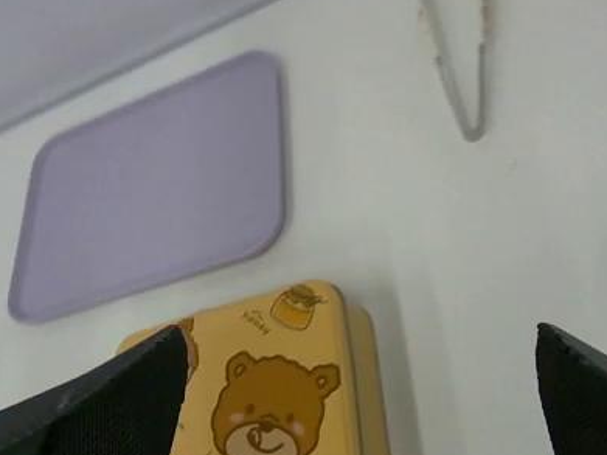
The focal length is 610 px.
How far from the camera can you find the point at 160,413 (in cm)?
13.4

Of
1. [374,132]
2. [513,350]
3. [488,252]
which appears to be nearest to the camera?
[513,350]

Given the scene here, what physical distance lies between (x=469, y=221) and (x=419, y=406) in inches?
5.18

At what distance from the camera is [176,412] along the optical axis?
0.14 m

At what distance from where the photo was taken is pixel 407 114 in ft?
1.58

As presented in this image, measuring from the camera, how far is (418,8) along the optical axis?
52.7cm

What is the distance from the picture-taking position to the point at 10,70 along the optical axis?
29.19 inches

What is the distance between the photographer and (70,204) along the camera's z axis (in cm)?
63.8

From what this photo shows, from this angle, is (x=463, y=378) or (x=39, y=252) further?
(x=39, y=252)

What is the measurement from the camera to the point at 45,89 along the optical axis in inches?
29.88

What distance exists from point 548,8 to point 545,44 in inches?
1.37

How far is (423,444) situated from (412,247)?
0.14 metres

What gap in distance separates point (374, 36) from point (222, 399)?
337mm

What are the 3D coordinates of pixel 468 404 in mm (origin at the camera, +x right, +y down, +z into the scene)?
(102, 110, 364)

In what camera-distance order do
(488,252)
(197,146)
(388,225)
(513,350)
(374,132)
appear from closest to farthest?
1. (513,350)
2. (488,252)
3. (388,225)
4. (374,132)
5. (197,146)

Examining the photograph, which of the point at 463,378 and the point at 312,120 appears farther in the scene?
the point at 312,120

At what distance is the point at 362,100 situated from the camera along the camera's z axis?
0.51m

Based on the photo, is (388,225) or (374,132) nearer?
(388,225)

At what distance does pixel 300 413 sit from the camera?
348mm

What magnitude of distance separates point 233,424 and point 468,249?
191mm

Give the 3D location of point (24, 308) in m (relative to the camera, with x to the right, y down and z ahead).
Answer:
(-0.265, 0.078, 0.603)

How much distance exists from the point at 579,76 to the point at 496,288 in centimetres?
16.8

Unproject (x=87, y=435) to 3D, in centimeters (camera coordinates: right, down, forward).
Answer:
(-3.4, 3.3, 9.9)
